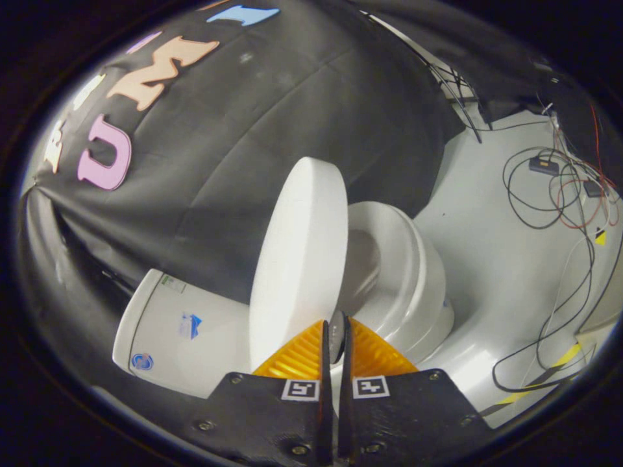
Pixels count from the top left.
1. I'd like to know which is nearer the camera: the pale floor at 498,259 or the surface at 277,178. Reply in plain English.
Of the pale floor at 498,259 and the surface at 277,178, nearest the camera position is the pale floor at 498,259.
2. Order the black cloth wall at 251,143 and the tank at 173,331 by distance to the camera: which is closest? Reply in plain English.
Of the black cloth wall at 251,143 and the tank at 173,331, the lower depth value goes to the tank.
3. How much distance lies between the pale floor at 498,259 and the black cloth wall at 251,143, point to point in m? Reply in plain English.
The estimated distance from the black cloth wall at 251,143 to the pale floor at 498,259 is 0.824 m.
